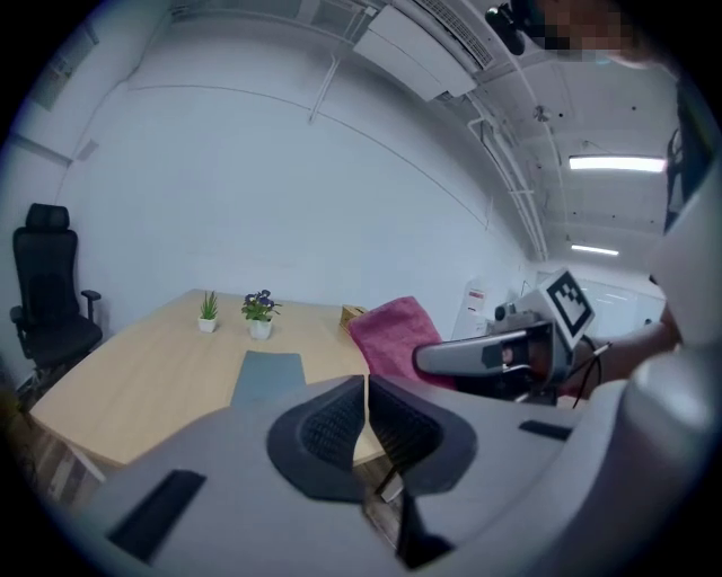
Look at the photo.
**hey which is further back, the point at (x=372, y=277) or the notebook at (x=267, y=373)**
the point at (x=372, y=277)

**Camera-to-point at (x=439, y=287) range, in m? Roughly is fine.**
about 1.8 m

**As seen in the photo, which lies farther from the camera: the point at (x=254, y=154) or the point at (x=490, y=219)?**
the point at (x=490, y=219)

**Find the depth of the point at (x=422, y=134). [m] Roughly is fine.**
about 1.4 m

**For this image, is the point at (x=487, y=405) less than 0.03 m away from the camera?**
nope

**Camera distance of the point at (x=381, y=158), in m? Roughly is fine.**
about 1.2 m

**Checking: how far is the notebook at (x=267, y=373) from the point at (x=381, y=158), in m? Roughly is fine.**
about 1.6 m

